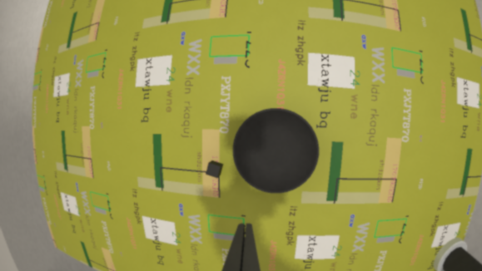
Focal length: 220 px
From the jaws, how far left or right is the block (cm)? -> Left by 6.2 centimetres
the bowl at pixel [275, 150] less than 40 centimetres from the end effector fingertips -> Yes
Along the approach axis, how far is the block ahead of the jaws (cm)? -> 19.8 centimetres
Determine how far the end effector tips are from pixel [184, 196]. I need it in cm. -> 28.3 centimetres
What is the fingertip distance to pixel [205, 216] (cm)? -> 27.8 centimetres
